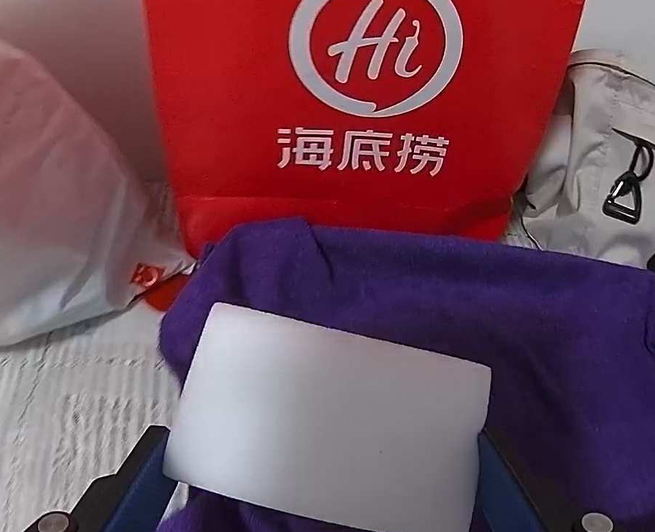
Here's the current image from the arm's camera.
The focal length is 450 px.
Between point x=161, y=119 and point x=269, y=198, the one more in the foreground is point x=161, y=119.
Between point x=324, y=268 and point x=391, y=415, the one more in the foreground is point x=391, y=415.
Between point x=548, y=4 and point x=120, y=413, the one more in the foreground is point x=548, y=4.
The segment joining point x=269, y=198 and point x=284, y=164 has a length of 0.03 m.
From the viewpoint of this photo, point x=284, y=164 is 0.25 m away.
The actual distance between point x=120, y=413 and point x=548, y=4 is close to 0.32 m.
The direct distance between point x=161, y=119 and point x=391, y=415 works out to 0.20 m.
